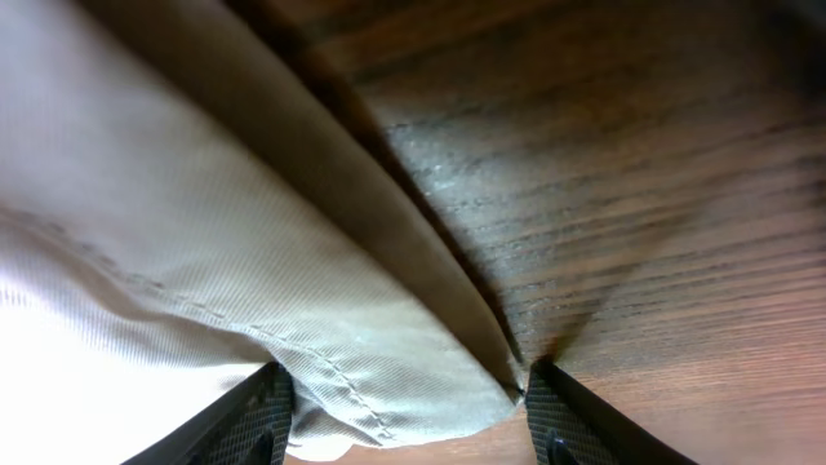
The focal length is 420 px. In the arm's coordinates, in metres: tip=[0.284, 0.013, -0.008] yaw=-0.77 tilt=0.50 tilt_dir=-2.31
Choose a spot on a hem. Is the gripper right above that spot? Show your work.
Hem: at (386, 322)
Going straight down, the gripper lands at: (408, 384)
Error right in the picture: about -0.004 m
Error up in the picture: about 0.032 m
Picture right, in the arm's axes = (cos(yaw), sin(yaw)) = (cos(-0.77), sin(-0.77)) = (0.718, -0.696)
Picture up, in the arm's axes = (-sin(yaw), cos(yaw)) = (0.696, 0.718)
Move = error right * picture right + error up * picture up = -0.004 * (0.718, -0.696) + 0.032 * (0.696, 0.718) = (0.019, 0.026) m
Target = tip + move = (0.284, 0.013) + (0.019, 0.026) = (0.303, 0.039) m
Length of the move = sqrt(0.019^2 + 0.026^2) = 0.032 m
Lined up (within 0.02 m)? 0.032 >= 0.02, so no
